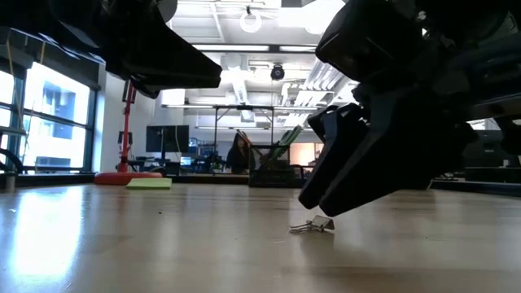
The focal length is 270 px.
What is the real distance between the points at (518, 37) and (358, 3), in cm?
9.2
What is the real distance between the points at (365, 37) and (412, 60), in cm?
3.7
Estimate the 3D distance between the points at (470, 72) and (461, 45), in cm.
9.2
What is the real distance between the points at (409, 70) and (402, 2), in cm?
4.0
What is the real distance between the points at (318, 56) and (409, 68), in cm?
6.5
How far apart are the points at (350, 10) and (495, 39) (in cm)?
8.9
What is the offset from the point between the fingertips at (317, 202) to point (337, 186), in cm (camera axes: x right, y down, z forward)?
0.8, -1.3, -1.7
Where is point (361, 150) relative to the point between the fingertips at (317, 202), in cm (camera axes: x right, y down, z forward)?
2.4, -3.5, -1.3
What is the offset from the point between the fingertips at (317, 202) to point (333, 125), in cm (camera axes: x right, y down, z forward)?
2.0, -5.4, 3.6
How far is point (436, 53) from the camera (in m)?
0.19
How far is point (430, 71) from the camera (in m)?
0.18
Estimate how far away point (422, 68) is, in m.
0.17
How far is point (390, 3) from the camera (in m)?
0.15
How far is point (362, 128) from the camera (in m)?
0.22
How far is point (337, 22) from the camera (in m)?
0.19
